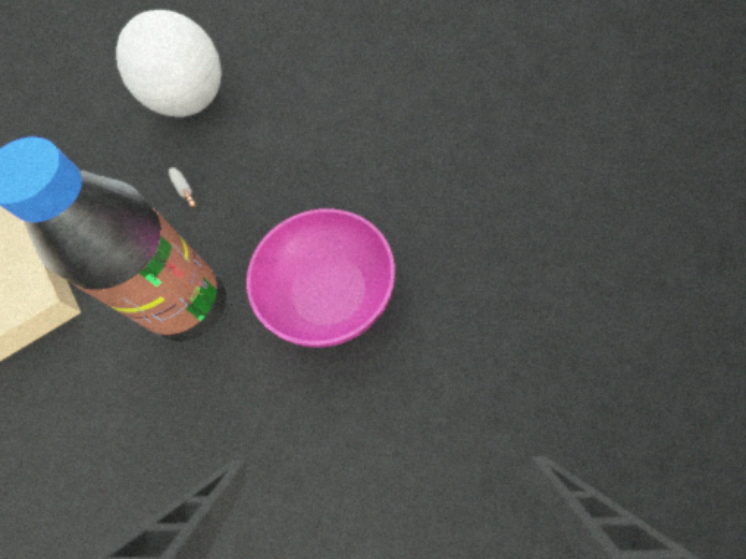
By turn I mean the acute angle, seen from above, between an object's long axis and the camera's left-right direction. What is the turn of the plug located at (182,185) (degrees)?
57

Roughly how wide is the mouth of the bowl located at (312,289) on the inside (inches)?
3.2

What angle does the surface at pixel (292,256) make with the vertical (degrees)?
52

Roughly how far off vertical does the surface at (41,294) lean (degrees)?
90

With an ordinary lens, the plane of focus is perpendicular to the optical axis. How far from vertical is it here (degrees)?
65

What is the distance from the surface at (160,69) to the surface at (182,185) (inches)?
2.9

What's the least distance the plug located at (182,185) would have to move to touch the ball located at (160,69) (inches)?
1.5

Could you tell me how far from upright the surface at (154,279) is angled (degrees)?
0

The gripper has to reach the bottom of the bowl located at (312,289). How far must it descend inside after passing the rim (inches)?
1.0

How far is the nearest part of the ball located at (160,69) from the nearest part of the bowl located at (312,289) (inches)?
4.8

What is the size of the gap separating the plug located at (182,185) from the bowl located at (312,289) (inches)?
2.9

